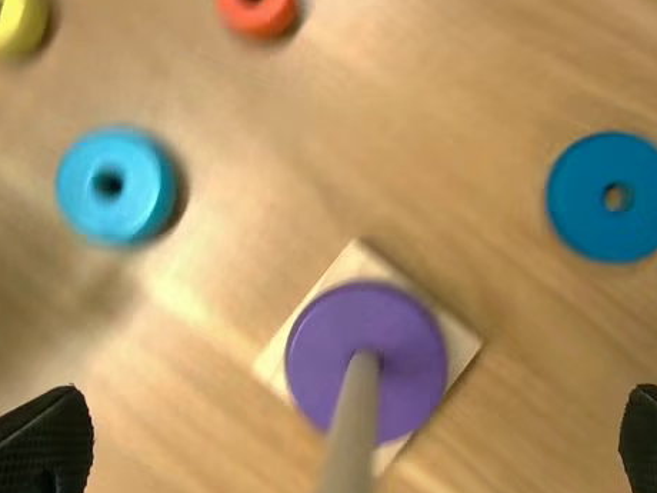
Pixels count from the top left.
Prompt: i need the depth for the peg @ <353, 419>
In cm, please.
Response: The depth is 17.1 centimetres.

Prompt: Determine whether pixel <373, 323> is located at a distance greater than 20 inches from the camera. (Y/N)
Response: N.

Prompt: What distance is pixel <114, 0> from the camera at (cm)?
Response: Close to 30.8 centimetres.

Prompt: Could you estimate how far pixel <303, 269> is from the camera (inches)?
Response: It's about 11.9 inches away.

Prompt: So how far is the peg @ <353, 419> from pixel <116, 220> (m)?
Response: About 0.178 metres, straight-line.

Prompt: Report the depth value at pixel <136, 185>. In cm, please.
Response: I'd estimate 28.8 centimetres.

